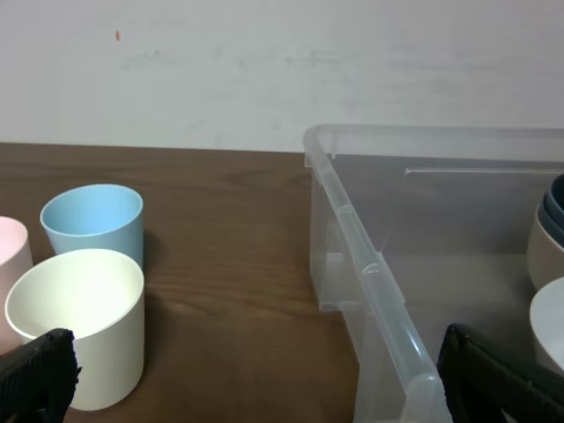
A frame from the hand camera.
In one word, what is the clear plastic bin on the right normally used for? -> Storage
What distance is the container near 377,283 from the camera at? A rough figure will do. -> 17 centimeters
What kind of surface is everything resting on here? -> Everything is resting on a dark brown tabletop that looks like wood.
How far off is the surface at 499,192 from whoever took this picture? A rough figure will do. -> 37 centimeters
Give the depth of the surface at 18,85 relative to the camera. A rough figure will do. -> 53 centimeters
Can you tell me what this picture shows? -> Pink, light blue and cream cups stand on the left, across from a clear plastic bin with a few cups or bowls at its right side, while black gripper fingers reach in from the bottom.
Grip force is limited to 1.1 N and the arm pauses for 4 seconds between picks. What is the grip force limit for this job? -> The grip force is limited to 1.1 N.
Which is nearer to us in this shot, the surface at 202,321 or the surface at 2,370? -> the surface at 2,370
